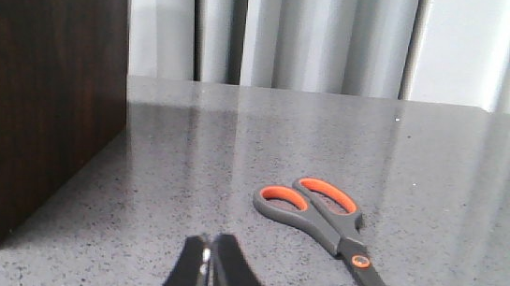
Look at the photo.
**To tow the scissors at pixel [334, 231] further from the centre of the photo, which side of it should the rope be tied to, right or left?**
right

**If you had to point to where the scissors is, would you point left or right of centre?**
right

